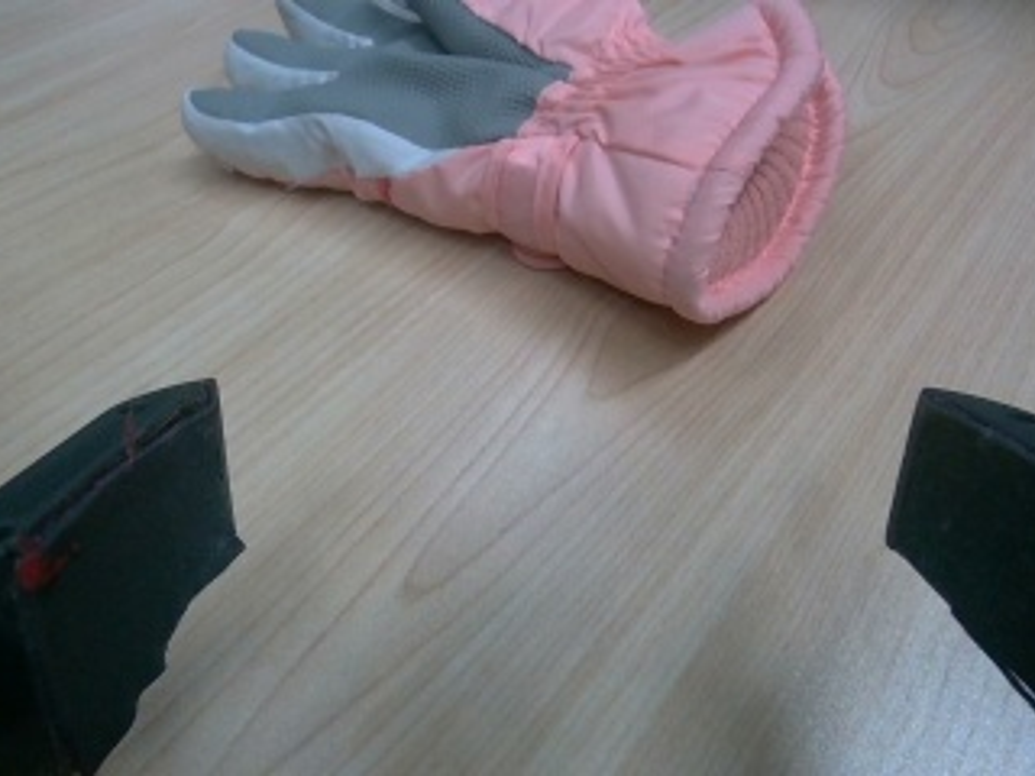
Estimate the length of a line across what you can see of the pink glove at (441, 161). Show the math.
True size ≈ 17.8 cm
Endpoints: (224, 161), (836, 161)
Size in the image = 836 - 224 = 612 px
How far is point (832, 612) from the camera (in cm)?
12.2
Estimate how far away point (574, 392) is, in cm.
16.0
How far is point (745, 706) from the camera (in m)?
0.113
